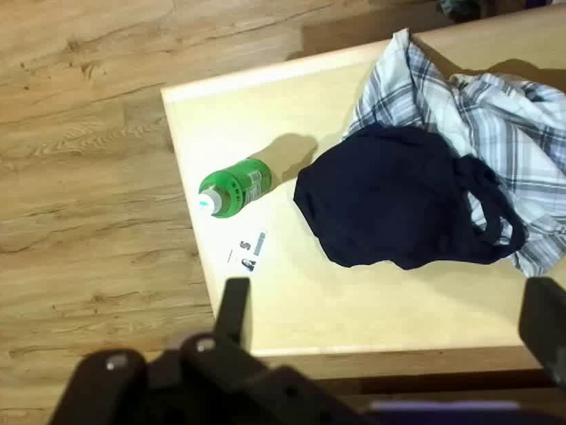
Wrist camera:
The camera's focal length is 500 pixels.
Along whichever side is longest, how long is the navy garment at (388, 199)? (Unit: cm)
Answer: Approx. 31.1 cm.
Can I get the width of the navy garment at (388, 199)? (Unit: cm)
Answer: Approx. 20.8 cm.
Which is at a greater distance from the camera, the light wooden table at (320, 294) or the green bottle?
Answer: The light wooden table.
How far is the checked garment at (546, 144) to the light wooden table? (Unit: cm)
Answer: Approx. 41.8 cm.
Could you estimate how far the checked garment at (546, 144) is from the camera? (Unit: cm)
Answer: Approx. 63.7 cm.
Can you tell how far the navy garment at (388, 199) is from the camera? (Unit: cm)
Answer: Approx. 73.1 cm.
